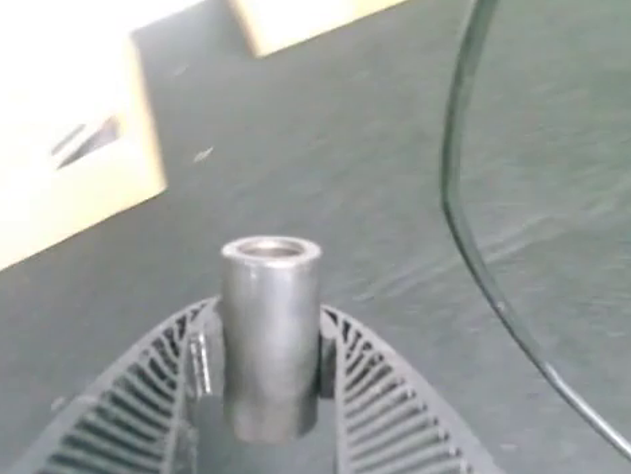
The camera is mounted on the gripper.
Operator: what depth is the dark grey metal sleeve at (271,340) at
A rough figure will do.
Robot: About 11 cm
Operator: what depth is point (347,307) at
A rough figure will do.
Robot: About 27 cm
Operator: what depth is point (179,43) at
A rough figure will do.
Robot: About 46 cm
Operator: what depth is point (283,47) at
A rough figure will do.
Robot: About 40 cm
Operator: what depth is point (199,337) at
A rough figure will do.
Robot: About 11 cm
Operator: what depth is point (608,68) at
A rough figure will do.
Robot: About 31 cm
